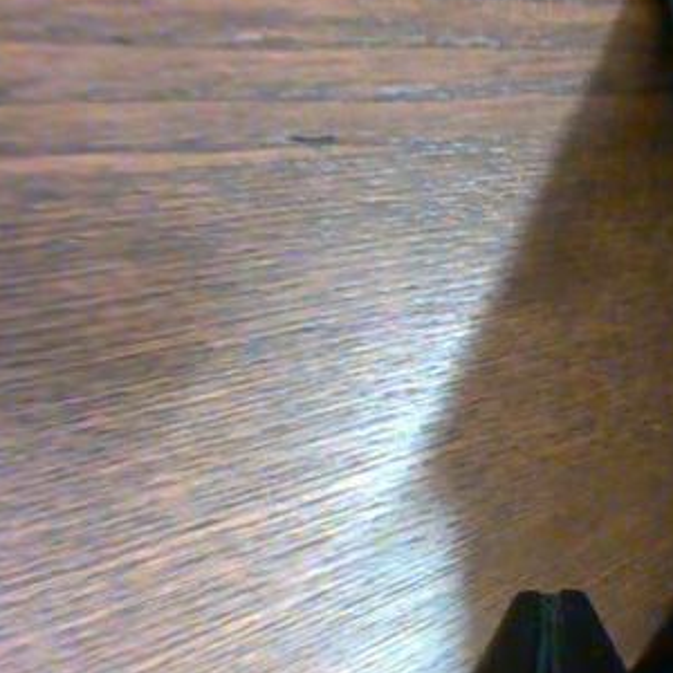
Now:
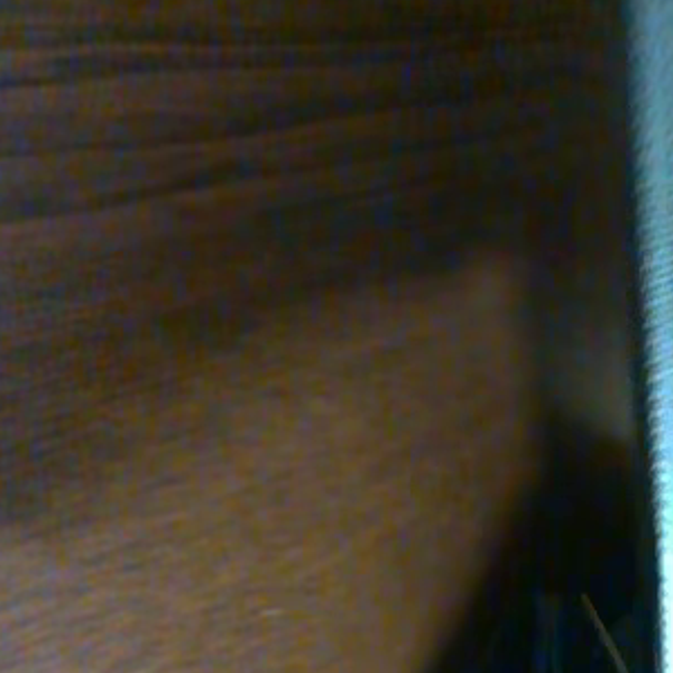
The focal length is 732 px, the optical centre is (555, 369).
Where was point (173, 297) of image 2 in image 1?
[654, 169]
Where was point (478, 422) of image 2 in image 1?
out of view
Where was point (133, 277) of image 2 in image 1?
[637, 149]
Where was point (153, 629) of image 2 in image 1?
[592, 411]
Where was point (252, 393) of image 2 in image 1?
out of view
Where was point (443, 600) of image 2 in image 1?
out of view
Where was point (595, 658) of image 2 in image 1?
on the gripper
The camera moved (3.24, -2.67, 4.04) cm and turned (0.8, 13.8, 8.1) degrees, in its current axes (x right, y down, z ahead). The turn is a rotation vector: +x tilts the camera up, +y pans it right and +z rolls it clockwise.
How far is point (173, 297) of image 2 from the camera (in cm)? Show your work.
In image 1: (654, 169)
Lens distortion: small
Corrected for the turn = (654, 169) rotated by (-0.8, -13.8, -8.1) degrees = (449, 180)
Shift in x = 449 - 173 = 276 px
Pixels from centre = 449 - 555 = -106 px
Depth = (focal length · move right - pixels from centre · move ahead) / shift = (732 · 3.24 - (-106) · 4.04) / 276 = (2371.68 - (-428.24)) / 276 = 2799.92 / 276 = 10.1 cm
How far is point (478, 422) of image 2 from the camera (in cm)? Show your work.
In image 1: out of view, so can't triangulate
Estimated depth ≈ 15.6 cm
